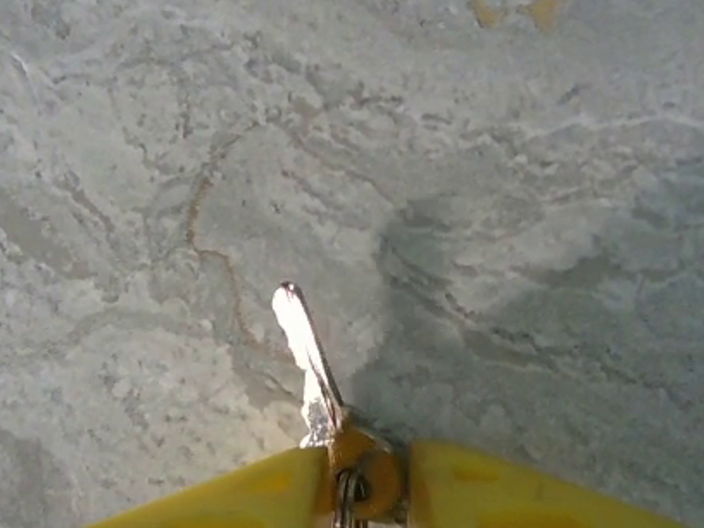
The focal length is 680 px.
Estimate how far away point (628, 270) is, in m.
0.088
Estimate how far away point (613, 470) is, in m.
0.089
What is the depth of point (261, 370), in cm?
9.8
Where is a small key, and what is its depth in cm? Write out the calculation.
Pixel: (321, 409)
Endpoints: (294, 284), (327, 444)
Size in pixels = √((327 − 294)² + (444 − 284)²) = 163 px
Actual size ≈ 2.3 cm
Distance from the camera = focal length × actual size / size in pixels = 680 × 2.3 / 163 = 9.6 cm
